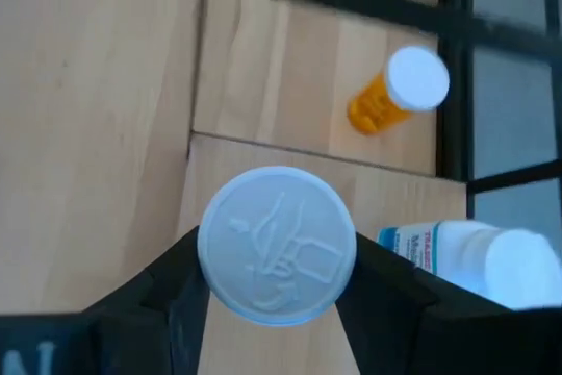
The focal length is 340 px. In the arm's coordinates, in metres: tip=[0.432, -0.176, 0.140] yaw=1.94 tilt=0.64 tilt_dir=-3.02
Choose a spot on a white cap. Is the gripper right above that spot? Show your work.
White cap: pixel (276, 241)
Spot straight below the gripper: (267, 244)
Error right in the picture ≈ -0.007 m, ignoring height (the point only appears right of the landing spot because of the viewpoint)
Error up in the picture ≈ -0.002 m
Picture right, in the arm's axes = (cos(yaw), sin(yaw)) = (cos(1.94), sin(1.94)) = (-0.361, 0.933)
Picture up, in the arm's axes = (-sin(yaw), cos(yaw)) = (-0.933, -0.361)
Move = error right * picture right + error up * picture up = -0.007 * (-0.361, 0.933) + (-0.002) * (-0.933, -0.361) = (0.004, -0.006) m
New position = tip + move = (0.432, -0.176) + (0.004, -0.006) = (0.436, -0.182) m
Distance to move = sqrt(0.004^2 + (-0.006)^2) = 0.007 m
Lined up (within 0.02 m)? 0.007 < 0.02, so yes
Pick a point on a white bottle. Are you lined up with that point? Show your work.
White bottle: pixel (501, 261)
Spot straight below the gripper: (267, 244)
Error right in the picture ≈ 0.097 m
Error up in the picture ≈ -0.004 m
Picture right, in the arm's axes = (cos(yaw), sin(yaw)) = (cos(1.94), sin(1.94)) = (-0.361, 0.933)
Picture up, in the arm's axes = (-sin(yaw), cos(yaw)) = (-0.933, -0.361)
Move = error right * picture right + error up * picture up = 0.097 * (-0.361, 0.933) + (-0.004) * (-0.933, -0.361) = (-0.031, 0.092) m
New position = tip + move = (0.432, -0.176) + (-0.031, 0.092) = (0.401, -0.084) m
Distance to move = sqrt((-0.031)^2 + 0.092^2) = 0.097 m
Lined up (within 0.02 m)? 0.097 >= 0.02, so no
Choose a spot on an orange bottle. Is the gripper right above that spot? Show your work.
Orange bottle: pixel (406, 90)
Spot straight below the gripper: (267, 244)
Error right in the picture ≈ 0.117 m
Error up in the picture ≈ 0.110 m
Picture right, in the arm's axes = (cos(yaw), sin(yaw)) = (cos(1.94), sin(1.94)) = (-0.361, 0.933)
Picture up, in the arm's axes = (-sin(yaw), cos(yaw)) = (-0.933, -0.361)
Move = error right * picture right + error up * picture up = 0.117 * (-0.361, 0.933) + 0.110 * (-0.933, -0.361) = (-0.145, 0.069) m
New position = tip + move = (0.432, -0.176) + (-0.145, 0.069) = (0.287, -0.107) m
Distance to move = sqrt((-0.145)^2 + 0.069^2) = 0.161 m
Lined up (within 0.02 m)? 0.161 >= 0.02, so no
